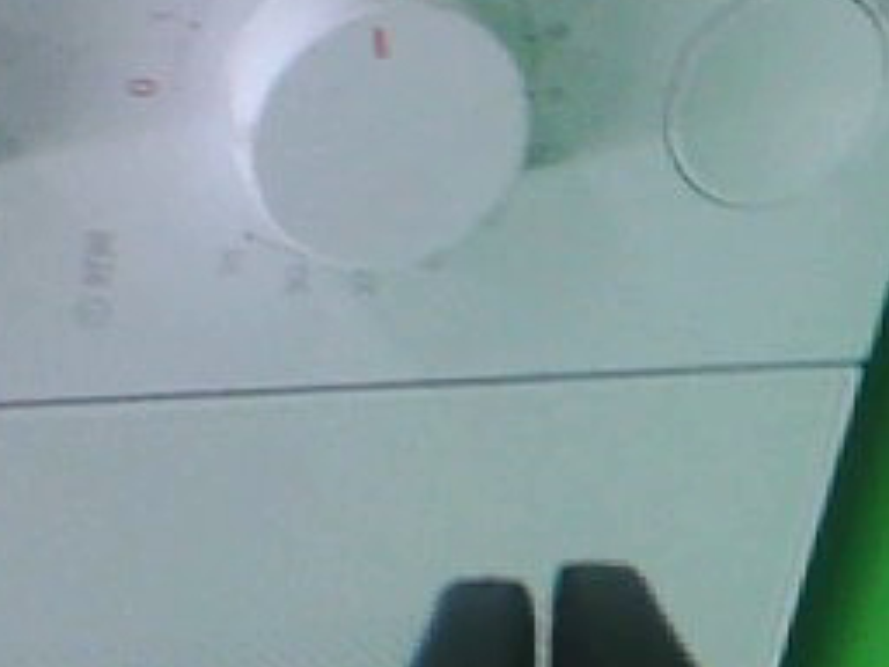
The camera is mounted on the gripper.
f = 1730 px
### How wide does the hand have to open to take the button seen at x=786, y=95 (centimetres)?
3.5 centimetres.

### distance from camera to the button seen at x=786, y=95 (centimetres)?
24.2 centimetres.

